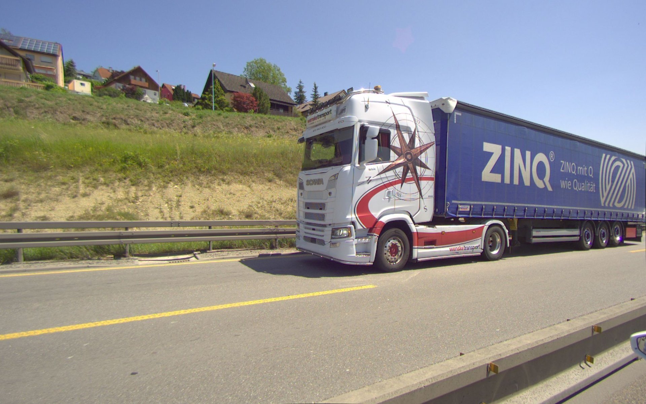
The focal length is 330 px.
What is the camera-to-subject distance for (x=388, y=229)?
7.53 meters

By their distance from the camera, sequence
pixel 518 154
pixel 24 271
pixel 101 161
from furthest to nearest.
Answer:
pixel 101 161, pixel 518 154, pixel 24 271

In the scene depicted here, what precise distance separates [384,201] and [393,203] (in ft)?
0.85

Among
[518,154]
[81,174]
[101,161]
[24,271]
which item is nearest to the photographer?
[24,271]

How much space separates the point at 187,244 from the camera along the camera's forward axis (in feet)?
30.6

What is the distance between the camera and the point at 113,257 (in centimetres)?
791

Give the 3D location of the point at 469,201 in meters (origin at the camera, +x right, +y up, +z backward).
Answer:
(3.80, 0.08, -8.76)

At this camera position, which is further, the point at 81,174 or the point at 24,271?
the point at 81,174

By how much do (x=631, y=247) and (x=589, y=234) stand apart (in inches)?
62.7

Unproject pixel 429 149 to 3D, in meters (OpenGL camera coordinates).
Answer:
(2.51, 1.26, -7.97)

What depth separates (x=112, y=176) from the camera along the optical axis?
13120 millimetres

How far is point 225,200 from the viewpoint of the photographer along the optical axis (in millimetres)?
14214

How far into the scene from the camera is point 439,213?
8.19m

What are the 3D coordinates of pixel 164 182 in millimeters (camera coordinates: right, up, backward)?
(-6757, 890, -13915)

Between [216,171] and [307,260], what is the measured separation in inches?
364

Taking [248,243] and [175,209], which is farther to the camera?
[175,209]

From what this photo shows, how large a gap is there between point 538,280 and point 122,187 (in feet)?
45.1

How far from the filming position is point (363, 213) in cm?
720

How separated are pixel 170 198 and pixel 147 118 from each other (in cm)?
2119

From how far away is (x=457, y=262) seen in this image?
8.44 meters

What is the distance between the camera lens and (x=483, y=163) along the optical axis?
353 inches

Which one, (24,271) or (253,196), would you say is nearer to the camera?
(24,271)

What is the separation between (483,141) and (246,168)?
11.3 meters
